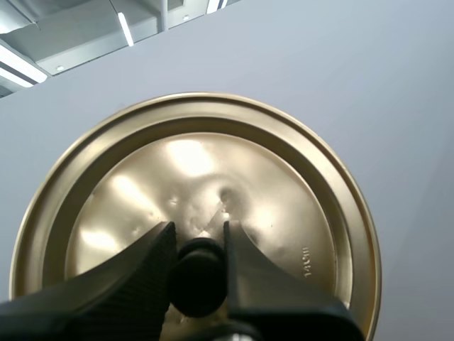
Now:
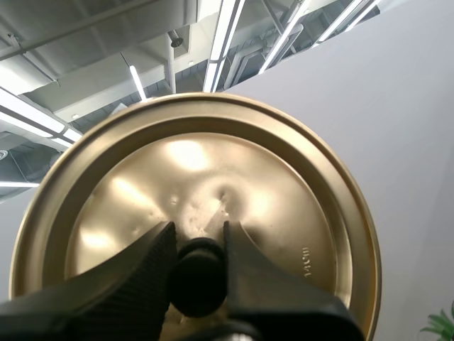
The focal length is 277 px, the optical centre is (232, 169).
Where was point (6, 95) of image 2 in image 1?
out of view
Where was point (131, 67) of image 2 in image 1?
[120, 14]
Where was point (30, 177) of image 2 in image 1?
hidden
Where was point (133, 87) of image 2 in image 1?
[122, 40]
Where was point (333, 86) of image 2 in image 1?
[343, 18]
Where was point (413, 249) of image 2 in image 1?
[410, 207]
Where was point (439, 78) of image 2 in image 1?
out of view
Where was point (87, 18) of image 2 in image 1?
out of view
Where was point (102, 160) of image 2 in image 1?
moved
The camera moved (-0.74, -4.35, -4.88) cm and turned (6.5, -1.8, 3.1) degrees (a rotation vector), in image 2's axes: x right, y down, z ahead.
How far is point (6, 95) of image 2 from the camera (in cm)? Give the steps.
Same point in image 1: out of view, so can't triangulate
Depth ~ 188.6 cm
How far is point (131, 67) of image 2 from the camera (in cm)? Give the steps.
Same point in image 1: (120, 14)
Lens distortion: small
Without the rotation = (120, 14) rotated by (-6.5, 1.8, -3.1) degrees = (129, 60)
Shift in y = 60 - 67 = -7 px, too small to triangulate
Depth ~ 278.1 cm
